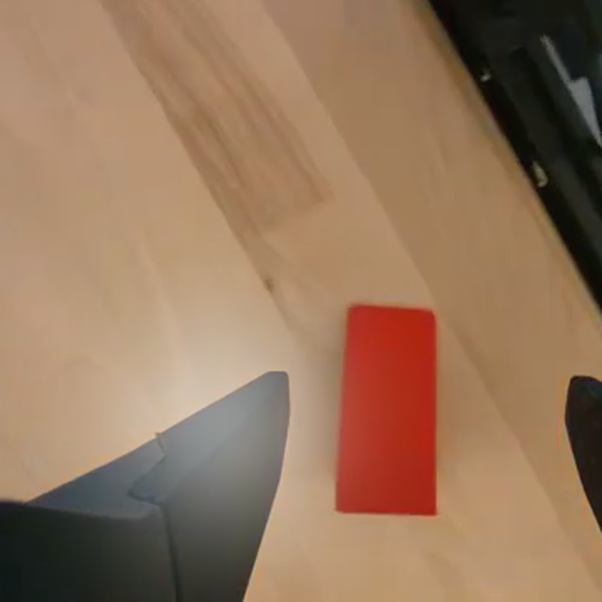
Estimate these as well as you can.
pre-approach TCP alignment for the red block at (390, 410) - Left 1 cm, then down 4 cm
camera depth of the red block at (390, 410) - 18 cm
